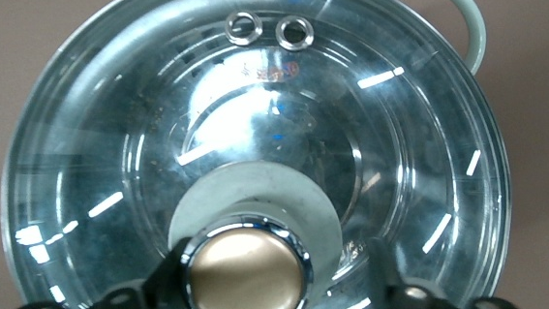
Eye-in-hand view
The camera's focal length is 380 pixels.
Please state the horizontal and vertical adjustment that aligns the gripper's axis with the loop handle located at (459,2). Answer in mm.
right: 103 millimeters and up: 122 millimeters
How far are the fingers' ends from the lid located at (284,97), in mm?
roughly 76 millimeters
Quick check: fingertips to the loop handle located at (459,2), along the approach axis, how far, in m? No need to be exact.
roughly 0.07 meters
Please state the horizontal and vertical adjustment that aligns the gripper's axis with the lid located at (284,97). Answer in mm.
left: 1 millimeter and up: 66 millimeters
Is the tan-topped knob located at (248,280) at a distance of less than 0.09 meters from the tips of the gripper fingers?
yes
